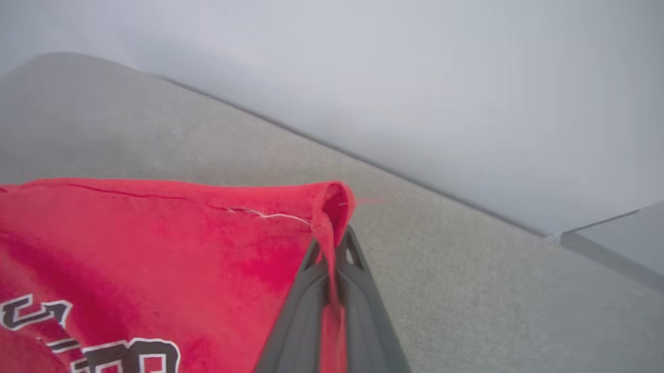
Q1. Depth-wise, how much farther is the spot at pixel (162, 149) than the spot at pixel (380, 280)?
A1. Around 4.8 cm, I think.

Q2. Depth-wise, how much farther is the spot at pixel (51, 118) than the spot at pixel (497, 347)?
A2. Around 8.2 cm, I think.

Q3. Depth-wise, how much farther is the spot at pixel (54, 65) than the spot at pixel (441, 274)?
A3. Around 10.2 cm, I think.

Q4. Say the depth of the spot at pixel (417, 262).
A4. Roughly 24.4 cm from the viewpoint.

